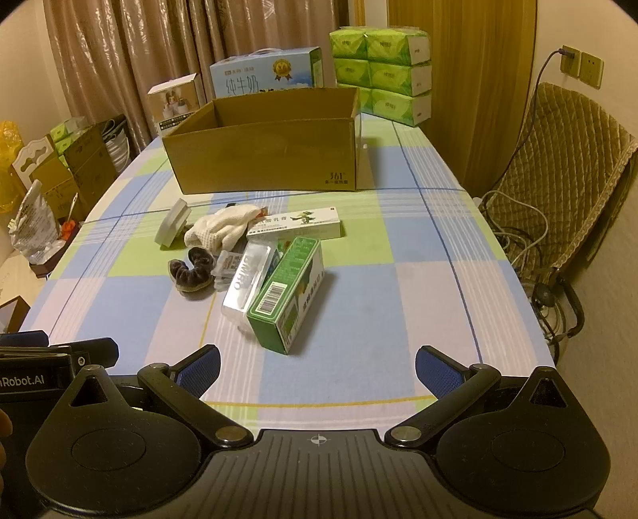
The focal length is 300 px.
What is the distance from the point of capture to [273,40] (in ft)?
3.82

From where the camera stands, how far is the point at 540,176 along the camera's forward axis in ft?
2.19

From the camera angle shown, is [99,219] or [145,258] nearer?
[145,258]

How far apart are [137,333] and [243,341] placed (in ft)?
0.49

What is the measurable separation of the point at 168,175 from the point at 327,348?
0.56 meters

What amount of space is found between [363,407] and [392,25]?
2.864 feet

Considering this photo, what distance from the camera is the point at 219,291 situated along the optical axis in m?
0.36

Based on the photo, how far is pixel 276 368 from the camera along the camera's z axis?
0.947ft

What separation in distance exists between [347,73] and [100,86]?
5.517 feet

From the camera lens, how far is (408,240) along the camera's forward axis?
39.8 centimetres

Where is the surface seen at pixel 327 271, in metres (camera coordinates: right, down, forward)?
(0.010, -0.006, 0.370)

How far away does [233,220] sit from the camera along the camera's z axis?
14.98 inches

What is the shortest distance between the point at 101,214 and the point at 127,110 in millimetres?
1328

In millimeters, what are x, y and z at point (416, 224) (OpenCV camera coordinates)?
(141, -76, 418)

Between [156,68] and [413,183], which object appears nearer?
[413,183]

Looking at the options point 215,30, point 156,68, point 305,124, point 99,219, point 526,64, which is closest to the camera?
point 305,124

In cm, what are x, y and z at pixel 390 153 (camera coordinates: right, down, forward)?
(14.8, -25.4, 57.1)

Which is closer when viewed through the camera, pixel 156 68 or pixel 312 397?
pixel 312 397

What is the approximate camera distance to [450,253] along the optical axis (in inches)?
14.74

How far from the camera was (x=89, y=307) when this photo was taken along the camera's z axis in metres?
0.36

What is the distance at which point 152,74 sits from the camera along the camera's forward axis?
1.22 m

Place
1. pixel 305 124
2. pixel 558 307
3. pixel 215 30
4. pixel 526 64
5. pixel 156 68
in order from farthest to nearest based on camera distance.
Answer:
pixel 156 68
pixel 215 30
pixel 526 64
pixel 558 307
pixel 305 124

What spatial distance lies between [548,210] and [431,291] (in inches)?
25.13
